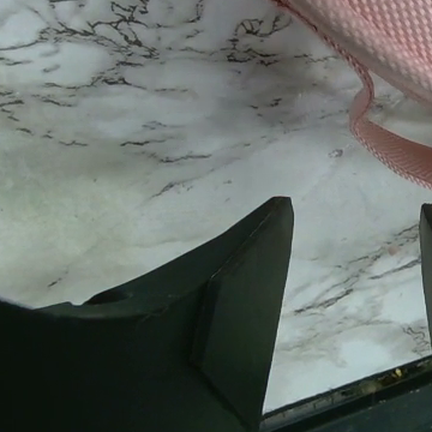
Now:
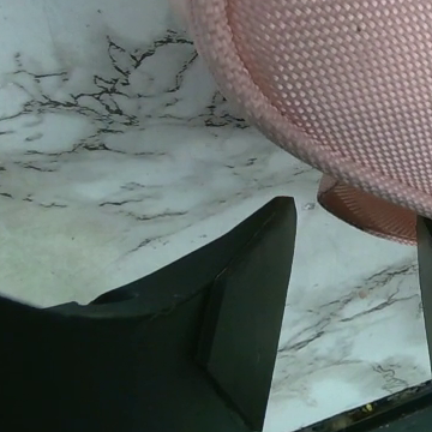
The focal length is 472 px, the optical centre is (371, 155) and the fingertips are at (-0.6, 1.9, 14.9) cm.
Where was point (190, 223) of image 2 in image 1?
[213, 168]
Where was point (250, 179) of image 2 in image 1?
[275, 121]
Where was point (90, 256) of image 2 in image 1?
[113, 199]
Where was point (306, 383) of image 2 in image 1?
[335, 343]
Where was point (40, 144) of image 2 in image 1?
[57, 76]
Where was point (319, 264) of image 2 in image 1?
[348, 217]
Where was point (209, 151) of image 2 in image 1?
[232, 90]
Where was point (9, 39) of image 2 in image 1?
out of view
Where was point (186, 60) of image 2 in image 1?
out of view
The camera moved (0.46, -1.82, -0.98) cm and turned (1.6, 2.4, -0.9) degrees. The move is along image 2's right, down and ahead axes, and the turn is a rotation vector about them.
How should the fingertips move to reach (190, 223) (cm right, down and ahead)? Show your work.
Same point in image 1: (213, 168)
Lens distortion: small
Without the rotation = (213, 168) rotated by (-1.6, -2.4, 0.9) degrees = (190, 179)
Parallax in y = 179 - 223 = -44 px
Pixels from centre = 179 - 155 = 24 px
Depth = (focal length · move down - pixels from centre · move ahead) / parallax = (472 · (-1.82) - 24 · (-0.98)) / (-44) = (-859.04 - (-23.52)) / (-44) = -835.52 / (-44) = 19.0 cm
Right of the camera = (x - centre x) · depth / focal length = (190 - 371) · 19.0 / 472 = -7.3 cm
Down from the camera = (y - centre y) · depth / focal length = (223 - 155) · 19.0 / 472 = 2.7 cm
Offset = (right, down, depth) - fingertips = (-7.3, 2.7, 19.0) - (-0.6, 1.9, 14.9) = (-6.7, 0.8, 4.1) cm
Between the fingers? no
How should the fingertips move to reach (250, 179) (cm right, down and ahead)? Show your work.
Same point in image 1: (275, 121)
Lens distortion: small
Without the rotation = (275, 121) rotated by (-1.6, -2.4, 0.9) degrees = (255, 132)
Parallax in y = 132 - 179 = -47 px
Pixels from centre = 132 - 155 = -23 px
Depth = (focal length · move down - pixels from centre · move ahead) / parallax = (472 · (-1.82) - (-23) · (-0.98)) / (-47) = (-859.04 - 22.54) / (-47) = -881.58 / (-47) = 18.8 cm
Right of the camera = (x - centre x) · depth / focal length = (250 - 371) · 18.8 / 472 = -4.8 cm
Down from the camera = (y - centre y) · depth / focal length = (179 - 155) · 18.8 / 472 = 1.0 cm
Offset = (right, down, depth) - fingertips = (-4.8, 1.0, 18.8) - (-0.6, 1.9, 14.9) = (-4.2, -0.9, 3.9) cm
Between the fingers? no
